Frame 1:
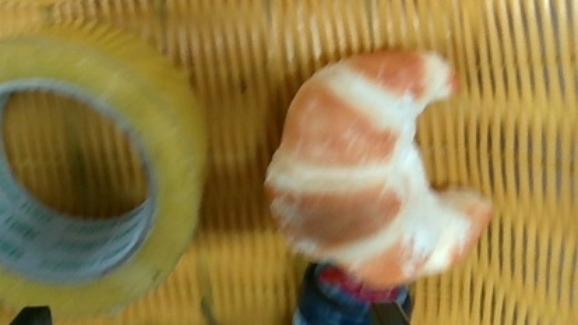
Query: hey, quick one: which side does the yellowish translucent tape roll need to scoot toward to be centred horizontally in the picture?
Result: right
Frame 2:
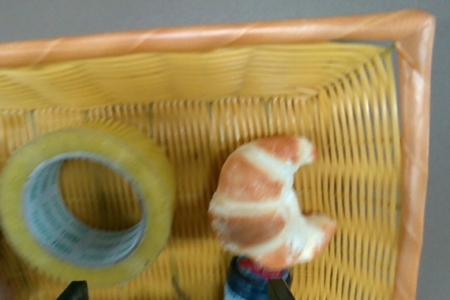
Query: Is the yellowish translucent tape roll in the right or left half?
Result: left
